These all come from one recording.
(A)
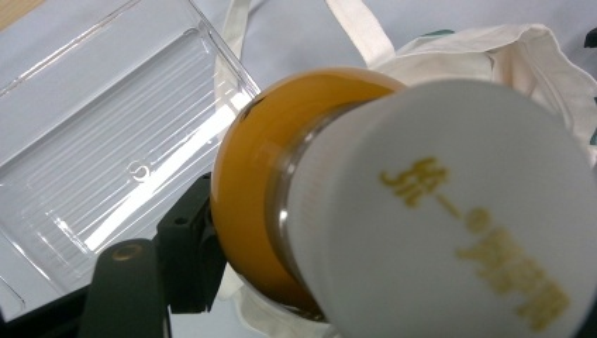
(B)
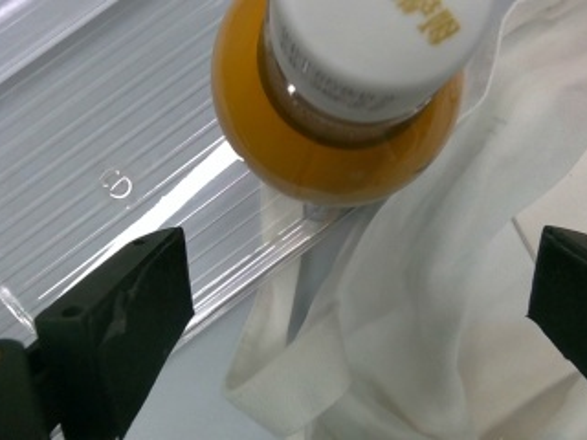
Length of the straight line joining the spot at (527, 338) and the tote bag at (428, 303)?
The distance is about 11.5 centimeters.
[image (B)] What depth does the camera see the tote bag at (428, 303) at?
Around 16.1 centimeters.
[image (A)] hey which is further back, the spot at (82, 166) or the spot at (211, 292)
The spot at (82, 166).
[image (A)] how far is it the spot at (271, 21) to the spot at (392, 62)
Around 13.2 centimeters.
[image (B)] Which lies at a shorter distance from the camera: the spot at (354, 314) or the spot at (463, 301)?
I'd say the spot at (463, 301).
